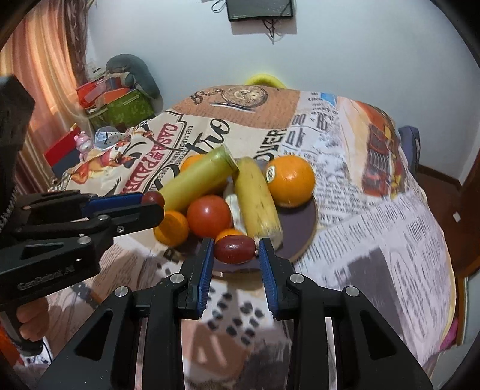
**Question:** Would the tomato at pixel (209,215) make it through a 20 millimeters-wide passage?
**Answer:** No

